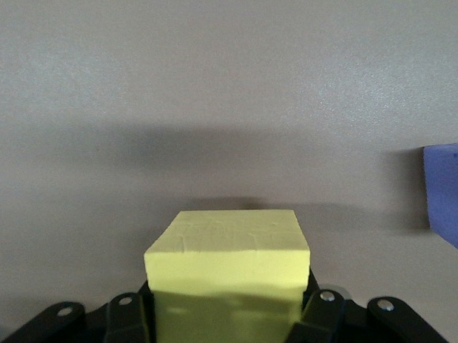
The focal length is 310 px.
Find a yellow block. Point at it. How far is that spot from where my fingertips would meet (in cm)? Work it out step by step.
Where the fingertips would meet: pixel (234, 265), depth ≈ 16.4 cm
Yellow block: pixel (227, 272), depth ≈ 11.7 cm
Ahead = object depth - fingertip depth = 11.7 - 16.4 = -4.7 cm
Right of the fingertips ≈ 0.0 cm
Down from the fingertips ≈ -1.5 cm
Total distance = √(ahead² + right² + down²) = √((-4.7)² + 0.0² + (-1.5)²) = 4.9 cm
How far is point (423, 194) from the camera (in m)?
0.205
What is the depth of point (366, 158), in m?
0.208
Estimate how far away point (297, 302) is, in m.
0.118
